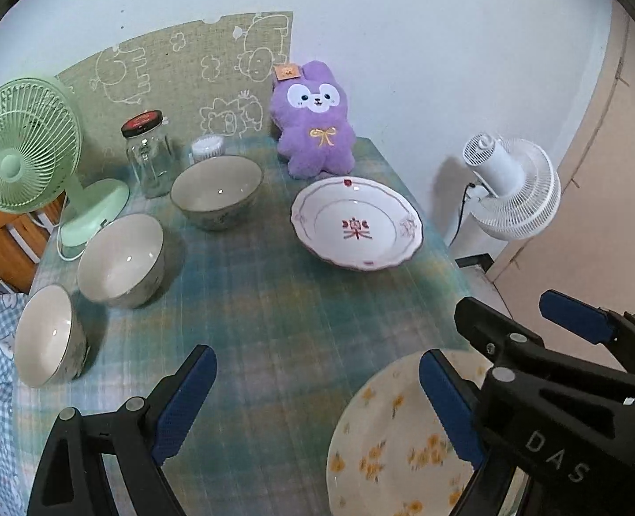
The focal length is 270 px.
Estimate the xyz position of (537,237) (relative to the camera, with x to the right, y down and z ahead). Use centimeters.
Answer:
(96.2, -10.4, 89.8)

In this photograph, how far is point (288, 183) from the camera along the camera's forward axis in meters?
0.435

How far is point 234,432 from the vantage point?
208 mm

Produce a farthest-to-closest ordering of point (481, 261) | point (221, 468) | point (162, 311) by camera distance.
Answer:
point (481, 261) → point (162, 311) → point (221, 468)

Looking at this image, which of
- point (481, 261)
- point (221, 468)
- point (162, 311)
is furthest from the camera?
point (481, 261)

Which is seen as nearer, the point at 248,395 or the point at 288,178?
the point at 248,395

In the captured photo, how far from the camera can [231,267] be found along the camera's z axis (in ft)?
1.067

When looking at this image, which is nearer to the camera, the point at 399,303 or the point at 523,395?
the point at 523,395

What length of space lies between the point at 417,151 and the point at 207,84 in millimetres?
527

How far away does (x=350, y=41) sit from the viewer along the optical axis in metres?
0.390

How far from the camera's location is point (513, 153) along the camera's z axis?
0.522 meters

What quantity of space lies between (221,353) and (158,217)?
0.837 ft

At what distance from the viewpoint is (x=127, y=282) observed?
0.910ft

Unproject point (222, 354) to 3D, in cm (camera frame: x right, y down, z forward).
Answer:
(-9.9, 9.9, 25.6)

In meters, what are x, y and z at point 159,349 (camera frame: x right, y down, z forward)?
(-0.175, 0.099, 0.251)

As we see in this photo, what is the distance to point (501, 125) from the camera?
0.601 m

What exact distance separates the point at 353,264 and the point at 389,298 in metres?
0.061

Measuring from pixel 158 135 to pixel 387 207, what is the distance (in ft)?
1.214

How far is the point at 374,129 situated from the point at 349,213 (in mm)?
303

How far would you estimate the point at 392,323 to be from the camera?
290mm

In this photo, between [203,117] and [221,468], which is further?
[203,117]

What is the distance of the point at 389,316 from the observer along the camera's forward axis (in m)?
0.295

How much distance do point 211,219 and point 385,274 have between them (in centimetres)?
22.3
